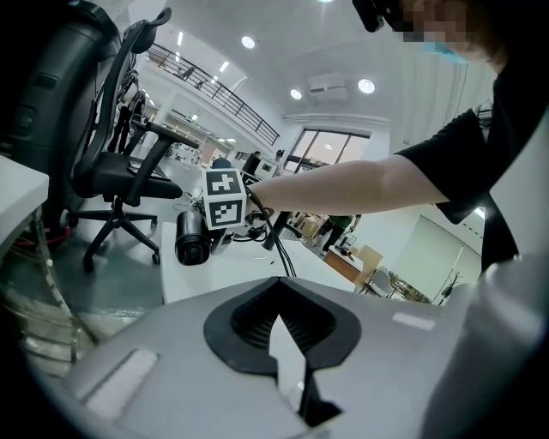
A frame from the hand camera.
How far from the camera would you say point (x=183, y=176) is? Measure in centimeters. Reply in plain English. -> The range from the camera to point (x=183, y=176) is 247.8 cm.
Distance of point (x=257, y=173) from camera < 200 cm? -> no
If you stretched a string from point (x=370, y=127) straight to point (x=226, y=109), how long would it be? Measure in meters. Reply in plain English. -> The real-world distance between point (x=370, y=127) and point (x=226, y=109) is approximately 5.386 m.
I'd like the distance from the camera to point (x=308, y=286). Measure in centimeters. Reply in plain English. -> The distance between the lens and point (x=308, y=286) is 8.8 cm.
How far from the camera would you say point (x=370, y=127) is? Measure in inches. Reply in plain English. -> Seen from the camera, point (x=370, y=127) lies at a depth of 135.2 in.
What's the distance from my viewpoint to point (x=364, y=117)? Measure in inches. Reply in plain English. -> Point (x=364, y=117) is at a depth of 128.6 in.
